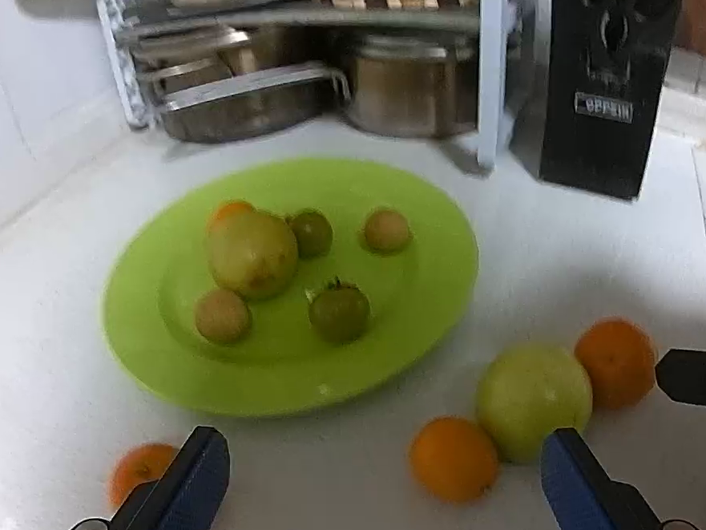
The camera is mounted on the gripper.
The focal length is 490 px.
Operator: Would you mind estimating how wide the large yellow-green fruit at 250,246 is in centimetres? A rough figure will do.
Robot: 5 centimetres.
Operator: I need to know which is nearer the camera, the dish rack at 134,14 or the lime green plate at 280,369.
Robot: The lime green plate.
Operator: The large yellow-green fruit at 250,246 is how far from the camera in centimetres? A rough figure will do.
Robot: 24 centimetres.
